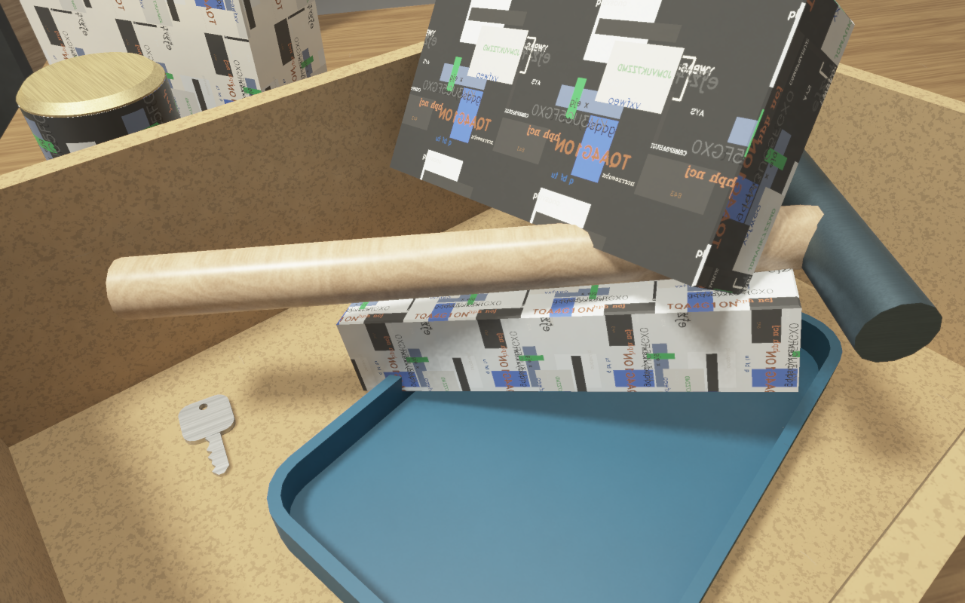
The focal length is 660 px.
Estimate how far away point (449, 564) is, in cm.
25.4
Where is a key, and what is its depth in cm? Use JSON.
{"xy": [209, 428], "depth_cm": 30.3}
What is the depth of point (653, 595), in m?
0.245
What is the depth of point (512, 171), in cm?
27.6
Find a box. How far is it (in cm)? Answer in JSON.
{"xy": [584, 339], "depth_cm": 26.4}
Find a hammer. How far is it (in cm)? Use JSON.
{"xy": [535, 261], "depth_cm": 24.5}
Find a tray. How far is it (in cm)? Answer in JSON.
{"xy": [539, 489], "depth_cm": 27.8}
